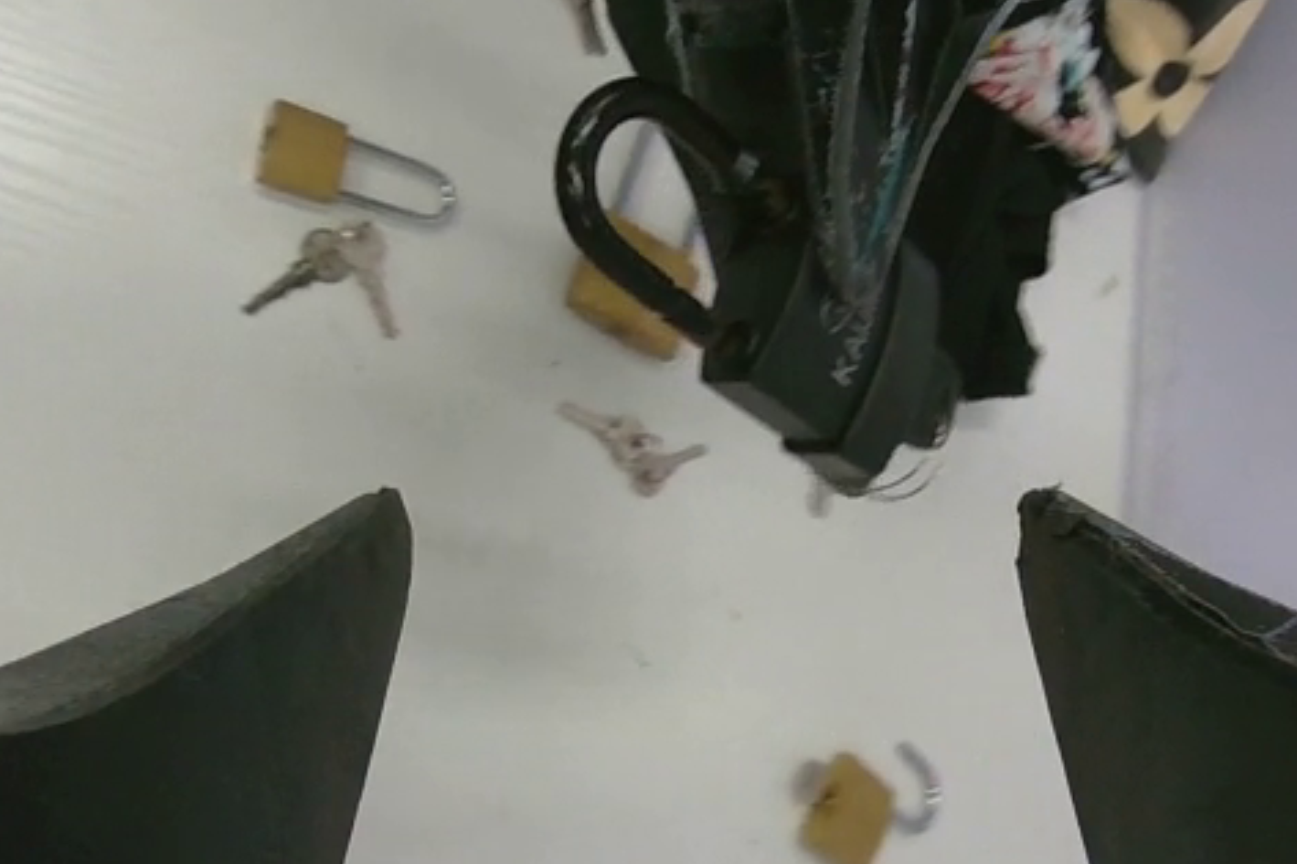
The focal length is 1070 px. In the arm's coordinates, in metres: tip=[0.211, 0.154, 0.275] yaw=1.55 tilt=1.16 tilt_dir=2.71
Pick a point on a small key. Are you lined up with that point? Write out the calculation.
Small key: pixel (322, 261)
Where the gripper would land, going straight down: (158, 510)
Error right in the picture ≈ 0.049 m
Error up in the picture ≈ 0.089 m
Picture right, in the arm's axes = (cos(yaw), sin(yaw)) = (cos(1.55), sin(1.55)) = (0.021, 1.000)
Picture up, in the arm's axes = (-sin(yaw), cos(yaw)) = (-1.000, 0.021)
Move = error right * picture right + error up * picture up = 0.049 * (0.021, 1.000) + 0.089 * (-1.000, 0.021) = (-0.088, 0.051) m
Target = tip + move = (0.211, 0.154) + (-0.088, 0.051) = (0.123, 0.205) m
Length of the move = sqrt((-0.088)^2 + 0.051^2) = 0.102 m
Lined up (within 0.02 m)? 0.102 >= 0.02, so no
